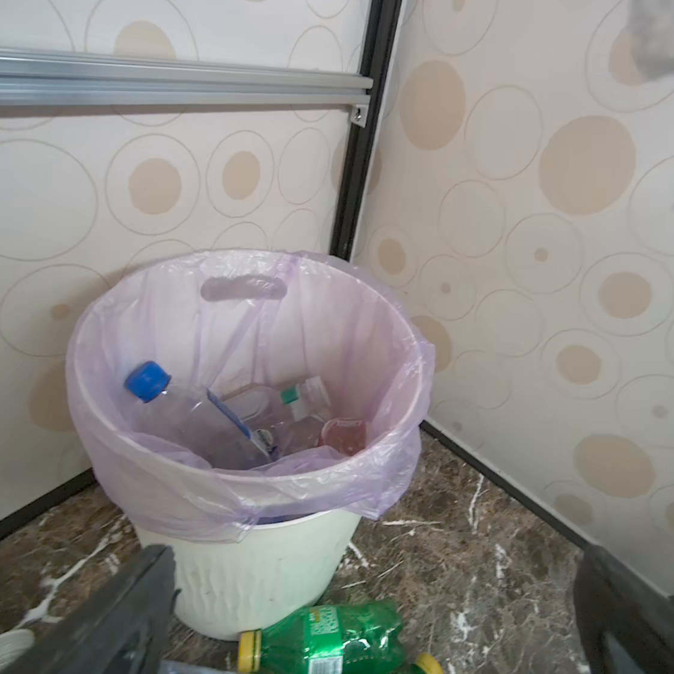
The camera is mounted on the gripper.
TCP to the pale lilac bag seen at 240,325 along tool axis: 0.354 m
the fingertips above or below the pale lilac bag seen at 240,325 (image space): below
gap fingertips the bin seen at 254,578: 0.277 m
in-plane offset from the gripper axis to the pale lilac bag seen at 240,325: left 0.147 m, down 0.107 m
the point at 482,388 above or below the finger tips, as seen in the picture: above
